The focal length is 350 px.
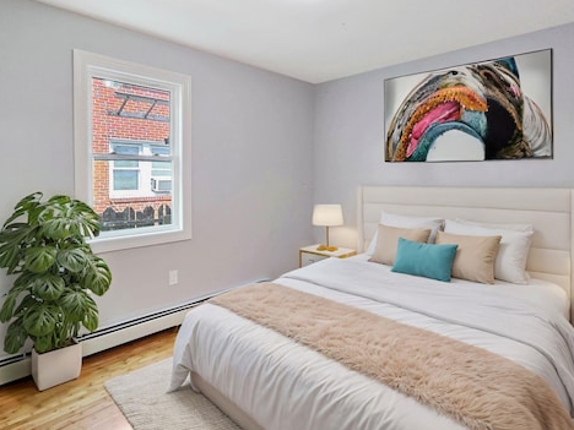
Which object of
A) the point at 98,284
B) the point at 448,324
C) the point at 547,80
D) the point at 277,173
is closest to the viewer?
the point at 448,324

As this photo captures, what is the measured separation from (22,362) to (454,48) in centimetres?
427

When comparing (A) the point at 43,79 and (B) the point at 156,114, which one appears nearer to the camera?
(A) the point at 43,79

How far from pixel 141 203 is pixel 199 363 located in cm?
160

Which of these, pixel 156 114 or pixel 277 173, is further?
pixel 277 173

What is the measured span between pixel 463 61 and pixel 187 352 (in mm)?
3343

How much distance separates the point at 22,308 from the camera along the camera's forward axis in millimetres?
2195

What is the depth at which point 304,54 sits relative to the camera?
135 inches

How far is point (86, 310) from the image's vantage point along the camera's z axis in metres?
2.22

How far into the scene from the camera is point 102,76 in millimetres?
2738

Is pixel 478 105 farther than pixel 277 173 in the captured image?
No

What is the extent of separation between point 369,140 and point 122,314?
119 inches

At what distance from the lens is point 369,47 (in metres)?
3.23

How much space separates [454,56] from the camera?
3.33m

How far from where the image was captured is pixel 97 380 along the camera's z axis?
2.38 m

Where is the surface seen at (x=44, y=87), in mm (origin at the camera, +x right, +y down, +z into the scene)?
(-1697, -894, 2377)

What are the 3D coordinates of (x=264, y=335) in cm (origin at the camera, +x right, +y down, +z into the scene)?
(-12, 62, 182)

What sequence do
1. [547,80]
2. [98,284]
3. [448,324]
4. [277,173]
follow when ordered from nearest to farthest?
[448,324] < [98,284] < [547,80] < [277,173]

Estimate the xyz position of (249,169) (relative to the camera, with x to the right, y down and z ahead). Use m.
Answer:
(-0.41, -0.49, 3.80)

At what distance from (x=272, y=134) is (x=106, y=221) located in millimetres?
2028

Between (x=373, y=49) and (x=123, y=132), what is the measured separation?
2.36 m

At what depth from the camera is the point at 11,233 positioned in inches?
85.3

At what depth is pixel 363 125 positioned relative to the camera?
4.01m
